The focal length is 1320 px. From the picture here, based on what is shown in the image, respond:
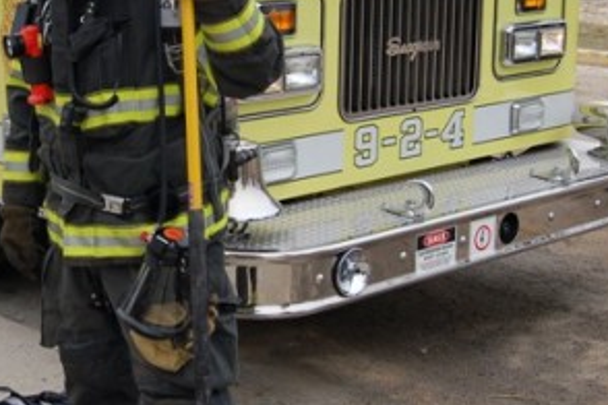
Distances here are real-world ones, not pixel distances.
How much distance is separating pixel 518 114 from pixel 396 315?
3.25 ft

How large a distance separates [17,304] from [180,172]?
256cm

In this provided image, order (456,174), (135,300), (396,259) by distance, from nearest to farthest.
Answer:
(135,300) → (396,259) → (456,174)

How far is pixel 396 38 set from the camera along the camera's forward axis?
4995 millimetres

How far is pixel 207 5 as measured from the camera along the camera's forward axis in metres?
2.88

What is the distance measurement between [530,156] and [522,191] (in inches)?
24.4

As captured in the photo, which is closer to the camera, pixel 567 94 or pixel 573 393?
pixel 573 393

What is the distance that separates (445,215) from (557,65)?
143 centimetres

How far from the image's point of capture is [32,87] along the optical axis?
3212 millimetres

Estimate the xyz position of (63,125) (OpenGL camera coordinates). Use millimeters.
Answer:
(-573, 184, -3103)

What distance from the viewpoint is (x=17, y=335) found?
507cm

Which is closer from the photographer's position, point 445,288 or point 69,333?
point 69,333

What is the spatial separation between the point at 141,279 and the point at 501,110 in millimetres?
2818

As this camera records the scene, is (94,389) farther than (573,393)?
No

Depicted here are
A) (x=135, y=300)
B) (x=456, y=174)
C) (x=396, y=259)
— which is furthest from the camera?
(x=456, y=174)

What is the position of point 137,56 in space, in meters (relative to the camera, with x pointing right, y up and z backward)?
(-0.39, 0.34, -3.05)

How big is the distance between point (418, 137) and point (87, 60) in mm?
2325

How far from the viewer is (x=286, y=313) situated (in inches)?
165

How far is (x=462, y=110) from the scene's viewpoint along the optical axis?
5341mm

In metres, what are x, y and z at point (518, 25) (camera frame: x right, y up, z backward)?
(0.89, 0.74, -5.51)

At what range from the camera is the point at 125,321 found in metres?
3.08

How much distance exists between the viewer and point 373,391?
4.69m

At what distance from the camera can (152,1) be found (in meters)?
3.05
